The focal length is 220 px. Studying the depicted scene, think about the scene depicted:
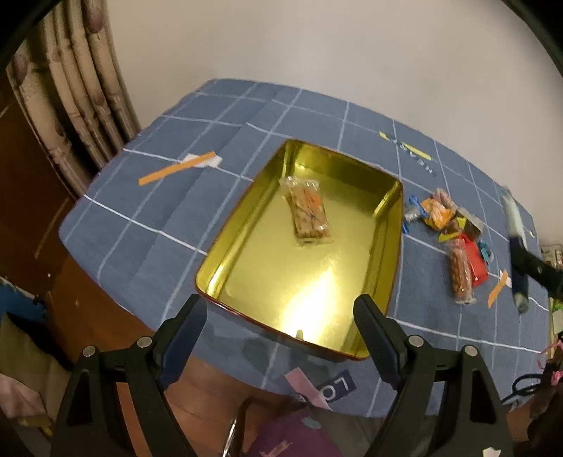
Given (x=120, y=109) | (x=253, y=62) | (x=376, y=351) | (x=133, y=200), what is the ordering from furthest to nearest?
(x=120, y=109) > (x=253, y=62) > (x=133, y=200) > (x=376, y=351)

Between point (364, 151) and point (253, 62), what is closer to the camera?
point (364, 151)

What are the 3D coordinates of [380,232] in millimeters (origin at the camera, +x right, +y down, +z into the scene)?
(136, -9, 274)

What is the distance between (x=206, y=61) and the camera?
455 millimetres

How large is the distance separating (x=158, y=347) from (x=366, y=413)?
23.0 centimetres

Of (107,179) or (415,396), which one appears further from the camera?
(107,179)

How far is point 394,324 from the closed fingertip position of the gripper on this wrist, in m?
0.072

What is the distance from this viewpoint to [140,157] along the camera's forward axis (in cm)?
32.1

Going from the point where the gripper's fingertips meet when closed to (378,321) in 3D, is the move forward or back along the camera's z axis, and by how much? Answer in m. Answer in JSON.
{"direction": "back", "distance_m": 0.049}

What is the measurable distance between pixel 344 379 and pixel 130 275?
0.278 m

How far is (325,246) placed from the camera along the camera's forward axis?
25.8 centimetres

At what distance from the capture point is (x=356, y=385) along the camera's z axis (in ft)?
0.604

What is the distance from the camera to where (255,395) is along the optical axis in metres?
0.580

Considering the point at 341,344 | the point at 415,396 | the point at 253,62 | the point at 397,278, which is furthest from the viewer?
the point at 253,62

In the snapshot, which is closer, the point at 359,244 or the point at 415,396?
the point at 415,396

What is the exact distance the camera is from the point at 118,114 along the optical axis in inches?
24.61

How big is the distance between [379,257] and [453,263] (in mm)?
134

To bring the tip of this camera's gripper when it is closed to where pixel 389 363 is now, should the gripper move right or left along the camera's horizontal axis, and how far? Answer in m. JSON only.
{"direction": "right", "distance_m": 0.041}

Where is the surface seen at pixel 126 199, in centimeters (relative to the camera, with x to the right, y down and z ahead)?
(-24.4, -6.3, 27.6)

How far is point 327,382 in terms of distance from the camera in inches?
7.24

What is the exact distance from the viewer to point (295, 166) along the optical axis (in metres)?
0.317

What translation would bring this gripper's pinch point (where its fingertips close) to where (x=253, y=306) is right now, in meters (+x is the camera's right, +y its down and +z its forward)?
(-0.028, 0.036, 0.089)

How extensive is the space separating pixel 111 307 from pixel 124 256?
701mm

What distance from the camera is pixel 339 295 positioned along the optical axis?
0.232m

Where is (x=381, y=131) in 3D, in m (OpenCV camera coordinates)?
(0.225, -0.242, 0.404)

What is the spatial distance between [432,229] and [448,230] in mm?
28

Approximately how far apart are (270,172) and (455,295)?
318mm
